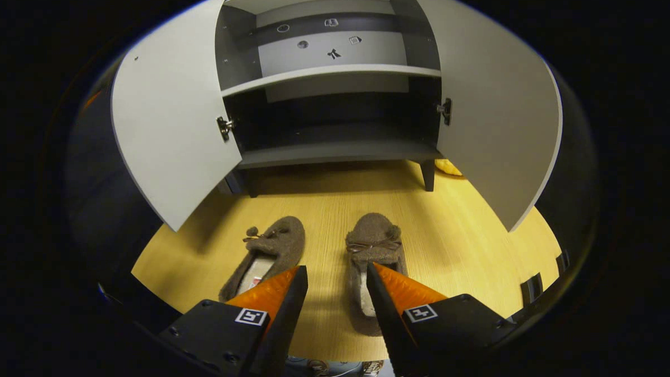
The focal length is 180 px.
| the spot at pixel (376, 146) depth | 36.2 cm |
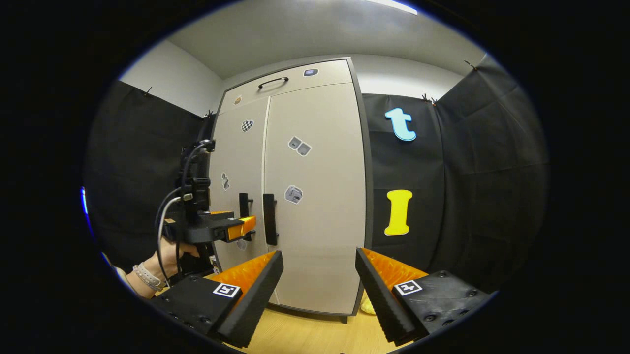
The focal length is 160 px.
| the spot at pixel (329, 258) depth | 32.8 cm |
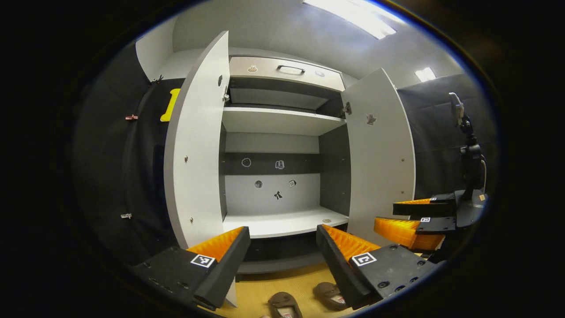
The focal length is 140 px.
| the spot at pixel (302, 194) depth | 69.6 cm |
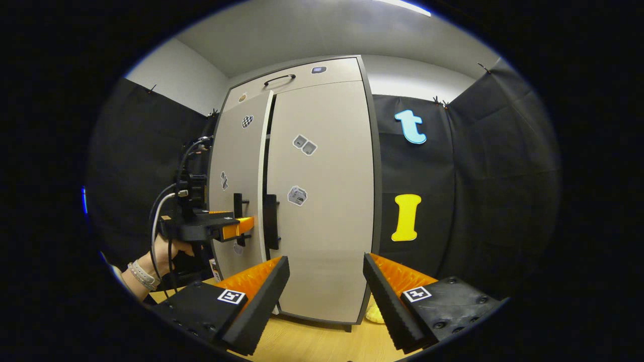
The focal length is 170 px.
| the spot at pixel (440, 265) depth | 74.1 cm |
